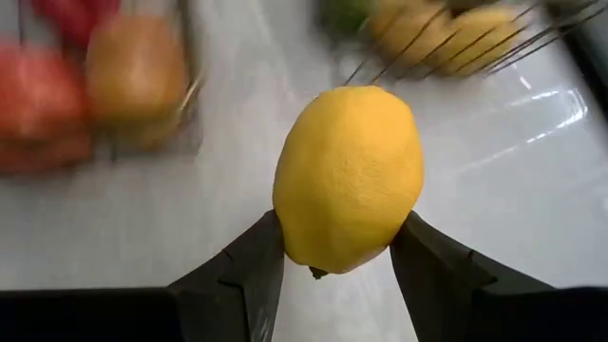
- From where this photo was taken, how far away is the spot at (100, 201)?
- 0.219 m
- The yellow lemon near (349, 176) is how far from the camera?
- 0.084 m
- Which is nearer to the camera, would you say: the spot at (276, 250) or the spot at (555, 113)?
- the spot at (276, 250)
